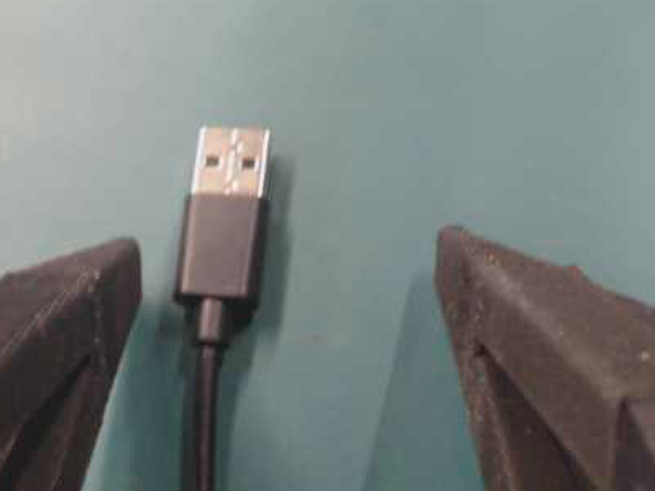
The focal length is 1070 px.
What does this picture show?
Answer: A black USB cable with a silver metal connector lies on a blue-green surface between two dark gripper fingers.
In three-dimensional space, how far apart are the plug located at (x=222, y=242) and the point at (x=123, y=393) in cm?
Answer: 2.7 cm
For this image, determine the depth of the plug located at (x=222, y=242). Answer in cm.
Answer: 14.9 cm
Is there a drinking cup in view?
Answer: No, there isn't one.
